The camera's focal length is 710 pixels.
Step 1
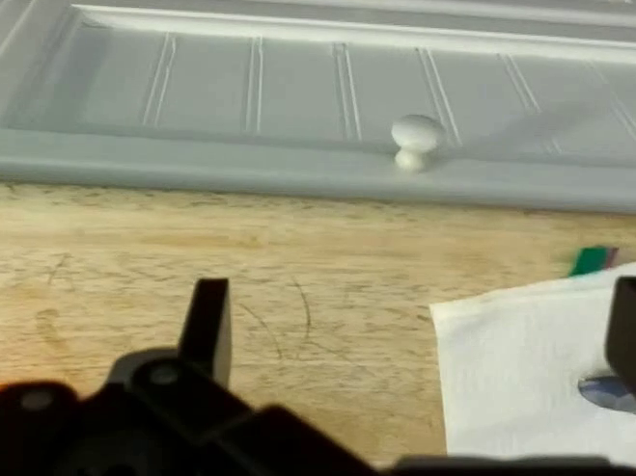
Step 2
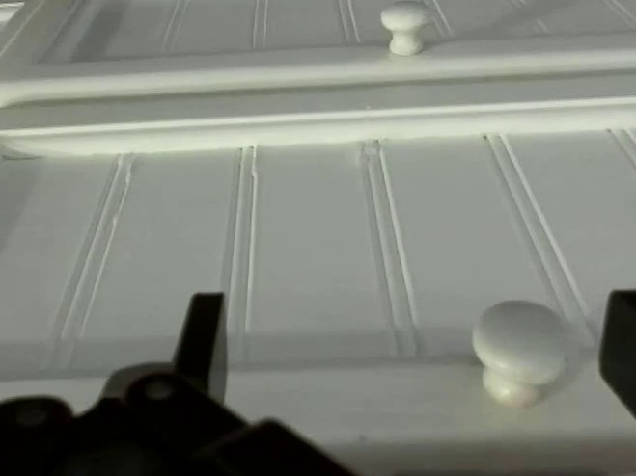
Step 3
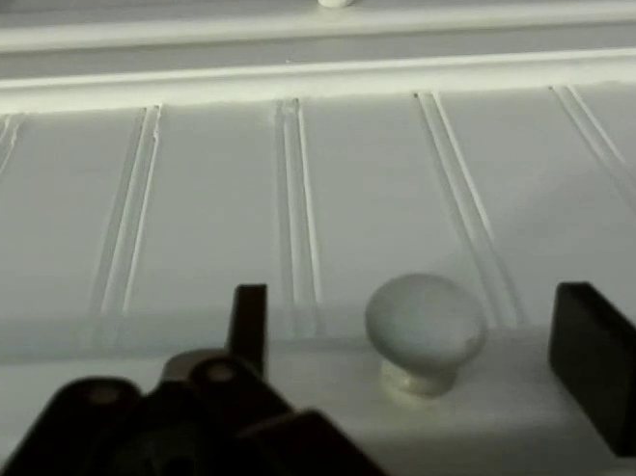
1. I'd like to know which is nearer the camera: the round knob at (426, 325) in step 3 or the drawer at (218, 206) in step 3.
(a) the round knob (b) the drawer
(a)
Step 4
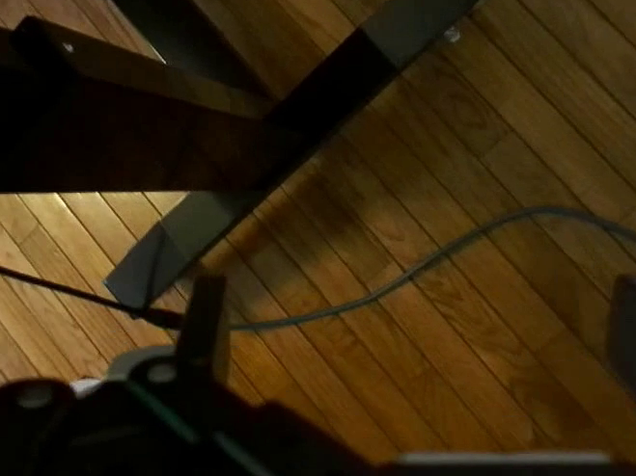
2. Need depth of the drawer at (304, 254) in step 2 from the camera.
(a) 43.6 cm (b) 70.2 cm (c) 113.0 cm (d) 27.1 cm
(d)
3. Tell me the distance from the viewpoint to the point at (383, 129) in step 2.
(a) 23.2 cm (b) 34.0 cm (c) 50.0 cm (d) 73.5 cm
(b)
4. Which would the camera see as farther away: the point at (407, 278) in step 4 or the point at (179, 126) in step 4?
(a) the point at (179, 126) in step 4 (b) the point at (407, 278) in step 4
(b)
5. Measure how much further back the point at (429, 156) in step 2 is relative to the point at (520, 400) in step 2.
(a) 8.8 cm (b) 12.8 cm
(b)
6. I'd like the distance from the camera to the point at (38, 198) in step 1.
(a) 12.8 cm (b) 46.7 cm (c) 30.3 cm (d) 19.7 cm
(c)
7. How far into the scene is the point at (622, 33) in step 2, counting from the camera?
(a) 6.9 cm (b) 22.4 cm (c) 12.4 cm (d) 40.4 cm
(d)
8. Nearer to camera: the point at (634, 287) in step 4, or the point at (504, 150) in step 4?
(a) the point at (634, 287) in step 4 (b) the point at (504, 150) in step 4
(a)
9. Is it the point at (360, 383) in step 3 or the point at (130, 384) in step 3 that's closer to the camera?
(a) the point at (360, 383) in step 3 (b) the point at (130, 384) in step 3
(b)
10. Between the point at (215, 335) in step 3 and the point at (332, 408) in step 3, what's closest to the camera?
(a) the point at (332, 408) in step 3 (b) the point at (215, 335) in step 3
(b)
